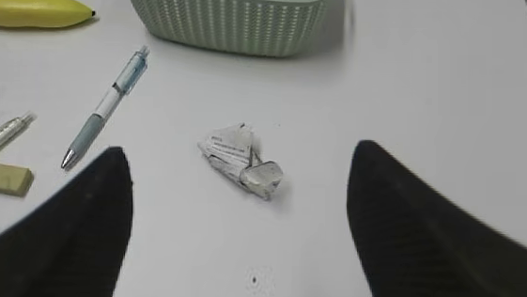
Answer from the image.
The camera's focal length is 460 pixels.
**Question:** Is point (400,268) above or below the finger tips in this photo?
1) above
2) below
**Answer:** 2

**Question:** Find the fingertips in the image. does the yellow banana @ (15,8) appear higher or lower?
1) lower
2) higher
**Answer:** 2

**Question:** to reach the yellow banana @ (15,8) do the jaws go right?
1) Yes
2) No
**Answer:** 2

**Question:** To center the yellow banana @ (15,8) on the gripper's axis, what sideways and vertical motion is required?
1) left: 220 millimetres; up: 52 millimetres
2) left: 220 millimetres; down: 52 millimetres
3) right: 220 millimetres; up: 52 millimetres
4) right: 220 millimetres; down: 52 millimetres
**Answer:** 2

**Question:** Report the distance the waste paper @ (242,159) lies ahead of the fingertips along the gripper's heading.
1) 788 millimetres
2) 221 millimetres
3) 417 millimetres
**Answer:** 2

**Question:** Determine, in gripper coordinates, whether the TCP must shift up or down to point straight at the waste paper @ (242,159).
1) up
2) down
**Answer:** 2

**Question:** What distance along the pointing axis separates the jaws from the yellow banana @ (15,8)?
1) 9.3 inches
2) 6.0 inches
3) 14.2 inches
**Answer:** 3

